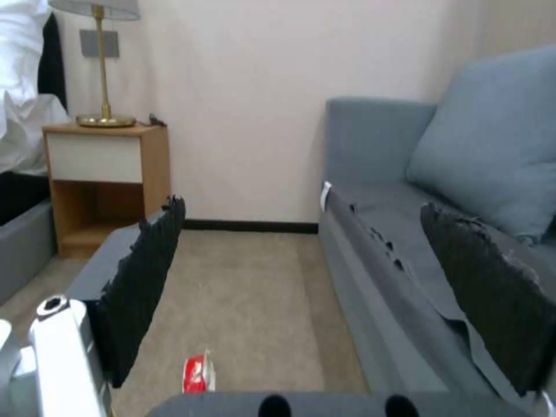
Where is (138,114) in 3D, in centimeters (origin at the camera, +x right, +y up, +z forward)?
(-72.7, 37.0, 145.8)

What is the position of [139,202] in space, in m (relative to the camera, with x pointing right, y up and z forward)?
(-0.739, 0.027, 1.490)

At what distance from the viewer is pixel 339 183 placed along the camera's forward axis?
4.383 ft

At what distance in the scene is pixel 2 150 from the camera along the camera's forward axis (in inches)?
35.59

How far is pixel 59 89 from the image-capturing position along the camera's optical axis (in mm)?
1375

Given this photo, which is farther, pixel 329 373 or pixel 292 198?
pixel 292 198

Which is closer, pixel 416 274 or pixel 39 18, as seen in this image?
pixel 416 274

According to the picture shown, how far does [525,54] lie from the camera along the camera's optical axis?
3.033 ft

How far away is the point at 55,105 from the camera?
4.347 ft

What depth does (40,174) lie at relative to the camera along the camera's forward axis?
3.866ft

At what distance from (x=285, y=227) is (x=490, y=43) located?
4.054ft

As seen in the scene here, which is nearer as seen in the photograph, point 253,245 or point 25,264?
point 25,264

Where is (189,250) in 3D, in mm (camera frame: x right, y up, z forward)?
(-434, -152, 1374)

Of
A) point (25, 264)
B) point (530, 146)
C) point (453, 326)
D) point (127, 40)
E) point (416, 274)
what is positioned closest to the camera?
point (453, 326)

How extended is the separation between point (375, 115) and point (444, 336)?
104.7 centimetres

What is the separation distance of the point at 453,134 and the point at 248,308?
0.93 meters

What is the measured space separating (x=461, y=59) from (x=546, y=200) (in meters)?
0.93

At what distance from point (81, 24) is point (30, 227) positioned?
77.6cm

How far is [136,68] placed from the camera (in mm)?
1415

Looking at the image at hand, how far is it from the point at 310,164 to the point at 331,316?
709 mm

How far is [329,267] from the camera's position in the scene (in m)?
1.20

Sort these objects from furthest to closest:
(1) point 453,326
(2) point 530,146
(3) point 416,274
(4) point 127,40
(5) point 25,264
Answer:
1. (4) point 127,40
2. (5) point 25,264
3. (2) point 530,146
4. (3) point 416,274
5. (1) point 453,326

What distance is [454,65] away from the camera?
4.778 feet
